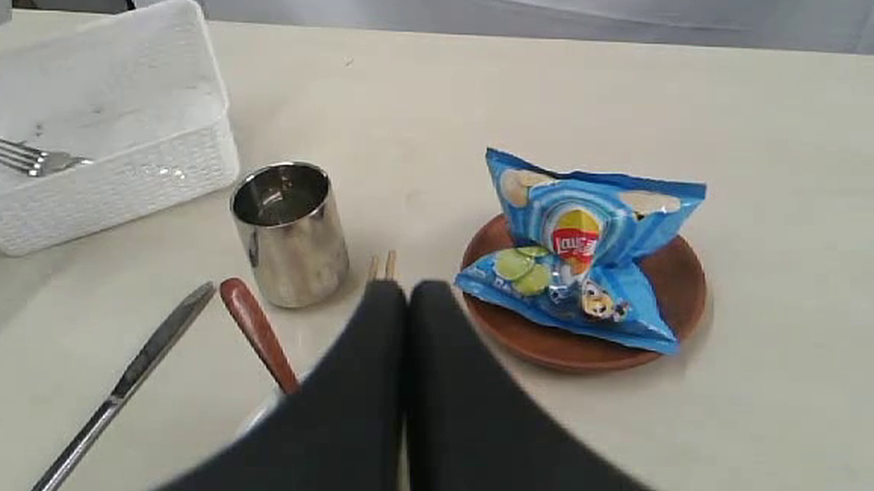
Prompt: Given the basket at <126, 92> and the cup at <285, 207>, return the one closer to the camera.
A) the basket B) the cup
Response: B)

